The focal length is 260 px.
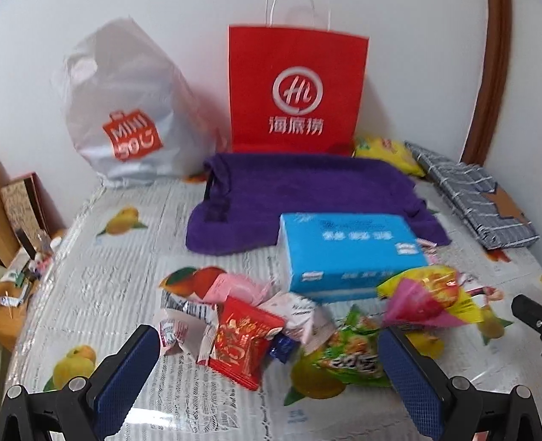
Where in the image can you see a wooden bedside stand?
(2, 326)

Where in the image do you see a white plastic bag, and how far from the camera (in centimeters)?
[125, 109], 33.6 centimeters

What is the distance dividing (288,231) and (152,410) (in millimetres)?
215

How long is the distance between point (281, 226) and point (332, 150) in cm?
25.7

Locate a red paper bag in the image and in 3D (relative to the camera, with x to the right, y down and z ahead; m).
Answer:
(297, 88), at (0.045, -0.225, 0.404)

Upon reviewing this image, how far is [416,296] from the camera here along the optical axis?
198 mm

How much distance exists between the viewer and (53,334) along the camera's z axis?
0.202 metres

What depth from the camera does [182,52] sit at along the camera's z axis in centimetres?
43.4

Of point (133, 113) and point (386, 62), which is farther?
point (386, 62)

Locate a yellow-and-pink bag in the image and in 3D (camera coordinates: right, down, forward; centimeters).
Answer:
(427, 297), at (13.8, 6.4, 19.4)

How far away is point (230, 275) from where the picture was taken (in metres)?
0.255

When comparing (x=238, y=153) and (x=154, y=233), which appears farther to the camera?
(x=238, y=153)

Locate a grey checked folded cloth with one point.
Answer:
[470,195]

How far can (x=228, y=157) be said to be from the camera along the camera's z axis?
458 mm

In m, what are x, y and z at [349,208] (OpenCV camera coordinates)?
(0.122, -0.020, 0.398)

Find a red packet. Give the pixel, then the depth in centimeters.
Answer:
[242, 346], 19.1 centimeters

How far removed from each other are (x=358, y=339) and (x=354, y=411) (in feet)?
0.217

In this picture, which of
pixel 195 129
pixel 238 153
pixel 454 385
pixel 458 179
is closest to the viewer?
pixel 454 385

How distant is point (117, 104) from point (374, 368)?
1.515 feet

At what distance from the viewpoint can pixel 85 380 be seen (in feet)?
0.186

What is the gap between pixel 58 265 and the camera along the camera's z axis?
0.285 meters

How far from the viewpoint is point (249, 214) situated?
0.374 metres

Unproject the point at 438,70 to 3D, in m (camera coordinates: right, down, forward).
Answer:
(0.420, -0.398, 0.486)
